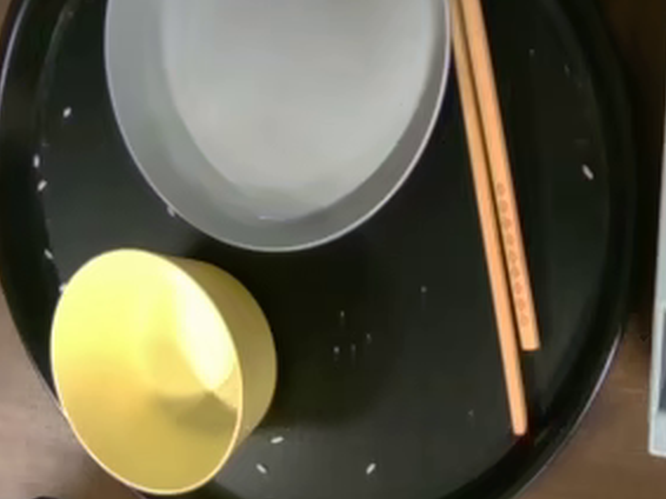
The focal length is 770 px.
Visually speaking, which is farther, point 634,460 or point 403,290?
point 403,290

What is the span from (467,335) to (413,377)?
0.036m

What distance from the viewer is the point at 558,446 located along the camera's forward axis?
31.2cm

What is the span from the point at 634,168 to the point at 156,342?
0.876 feet

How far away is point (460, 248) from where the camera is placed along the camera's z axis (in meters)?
0.341

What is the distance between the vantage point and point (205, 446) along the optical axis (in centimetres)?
40.3

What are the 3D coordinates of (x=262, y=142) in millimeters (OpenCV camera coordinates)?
(-33, -53, 386)

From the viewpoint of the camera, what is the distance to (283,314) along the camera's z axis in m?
0.393

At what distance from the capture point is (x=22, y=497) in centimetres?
51.3

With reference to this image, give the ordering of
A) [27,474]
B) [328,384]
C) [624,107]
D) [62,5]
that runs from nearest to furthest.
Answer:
[624,107]
[328,384]
[62,5]
[27,474]

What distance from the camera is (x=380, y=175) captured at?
35.0cm

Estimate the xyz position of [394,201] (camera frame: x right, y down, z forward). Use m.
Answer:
(0.030, -0.022, 0.355)

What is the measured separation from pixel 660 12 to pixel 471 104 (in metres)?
0.083

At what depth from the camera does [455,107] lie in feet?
1.097

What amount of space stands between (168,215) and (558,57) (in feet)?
0.728

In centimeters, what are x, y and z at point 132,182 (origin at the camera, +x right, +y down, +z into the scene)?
(-10.6, -3.6, 43.3)

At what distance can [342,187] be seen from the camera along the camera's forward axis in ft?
1.199

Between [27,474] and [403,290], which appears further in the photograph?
[27,474]

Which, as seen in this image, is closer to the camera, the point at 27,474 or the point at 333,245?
the point at 333,245

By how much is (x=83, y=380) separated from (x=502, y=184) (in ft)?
0.785

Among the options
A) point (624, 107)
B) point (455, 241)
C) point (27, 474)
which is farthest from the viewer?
point (27, 474)

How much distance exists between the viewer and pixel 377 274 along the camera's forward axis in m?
0.364

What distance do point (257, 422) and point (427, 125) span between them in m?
0.168
